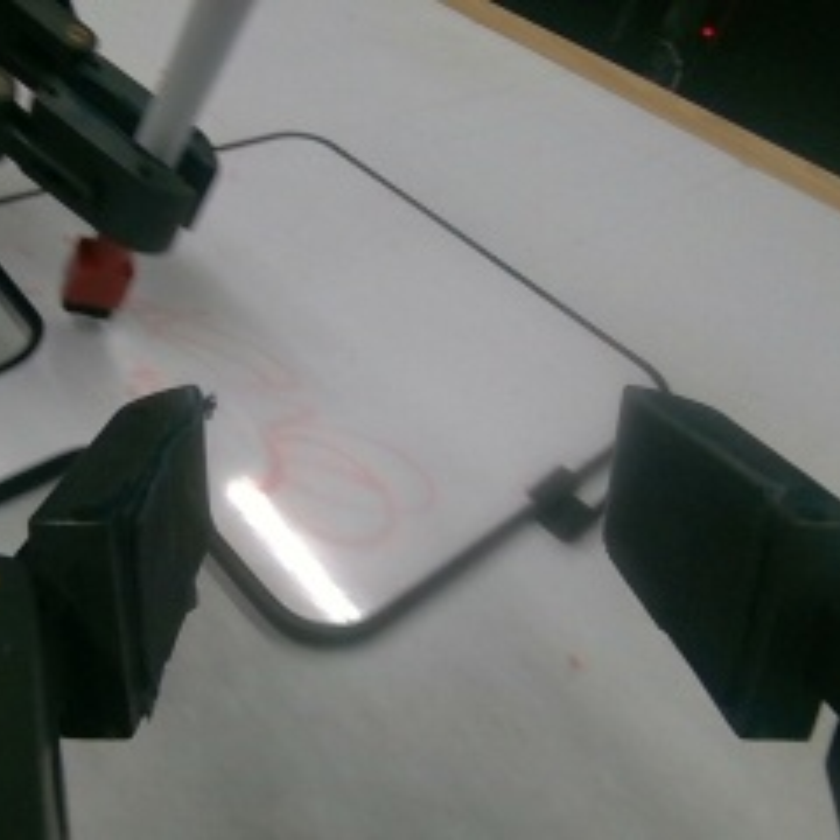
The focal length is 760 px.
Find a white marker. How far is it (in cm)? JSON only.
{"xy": [176, 99], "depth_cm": 16.8}
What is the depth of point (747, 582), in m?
0.08
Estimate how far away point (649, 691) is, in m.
0.18
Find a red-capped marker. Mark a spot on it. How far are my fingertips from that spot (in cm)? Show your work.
Where the fingertips would meet: at (408, 463), depth ≈ 11.2 cm
Red-capped marker: at (99, 271), depth ≈ 20.2 cm
Ahead = object depth − fingertip depth = 20.2 − 11.2 = 9.0 cm
Right of the fingertips ≈ -7.5 cm
Down from the fingertips ≈ -4.6 cm
Straight-line distance = √(ahead² + right² + down²) = √(9.0² + (-7.5)² + (-4.6)²) = 12.6 cm
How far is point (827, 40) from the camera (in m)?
1.54
